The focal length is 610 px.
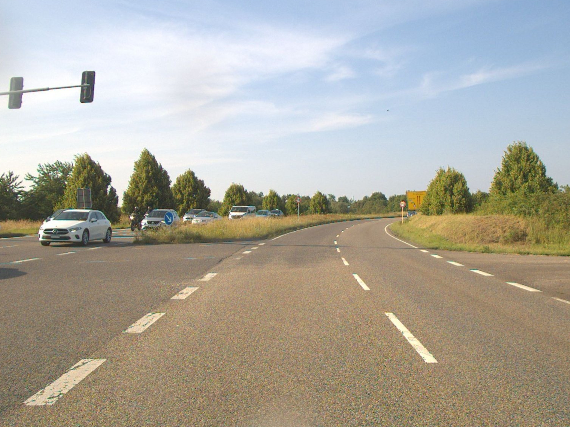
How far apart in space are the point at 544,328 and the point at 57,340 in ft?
20.8

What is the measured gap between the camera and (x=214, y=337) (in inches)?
295

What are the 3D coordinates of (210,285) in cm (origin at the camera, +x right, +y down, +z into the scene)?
(-153, 141, 1254)

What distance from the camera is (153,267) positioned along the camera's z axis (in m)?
16.4

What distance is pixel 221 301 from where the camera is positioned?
1052cm

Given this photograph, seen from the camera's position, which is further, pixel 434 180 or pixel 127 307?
pixel 434 180

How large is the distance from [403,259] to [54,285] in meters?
11.8

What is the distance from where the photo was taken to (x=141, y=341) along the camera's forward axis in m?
7.25

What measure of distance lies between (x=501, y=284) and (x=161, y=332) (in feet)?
28.5

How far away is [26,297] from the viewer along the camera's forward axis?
35.2 feet

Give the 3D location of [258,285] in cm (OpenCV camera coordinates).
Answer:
(-56, 143, 1261)

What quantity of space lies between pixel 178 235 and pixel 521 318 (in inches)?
822

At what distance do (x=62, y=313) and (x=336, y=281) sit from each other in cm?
634

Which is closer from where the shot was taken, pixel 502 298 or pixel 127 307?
pixel 127 307

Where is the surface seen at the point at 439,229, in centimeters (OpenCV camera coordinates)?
(944, 92, 3699)

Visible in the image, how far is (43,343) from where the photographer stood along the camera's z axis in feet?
23.2

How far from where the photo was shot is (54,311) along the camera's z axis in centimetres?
927

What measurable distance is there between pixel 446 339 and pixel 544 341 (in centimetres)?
119

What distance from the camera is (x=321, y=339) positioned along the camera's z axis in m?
7.45

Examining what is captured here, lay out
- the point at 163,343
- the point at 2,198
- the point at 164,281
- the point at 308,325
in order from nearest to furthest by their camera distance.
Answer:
1. the point at 163,343
2. the point at 308,325
3. the point at 164,281
4. the point at 2,198

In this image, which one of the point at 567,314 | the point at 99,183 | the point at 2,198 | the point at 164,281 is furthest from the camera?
the point at 2,198

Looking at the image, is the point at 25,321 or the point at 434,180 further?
the point at 434,180

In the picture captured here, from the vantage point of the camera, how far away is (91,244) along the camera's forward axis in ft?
84.8
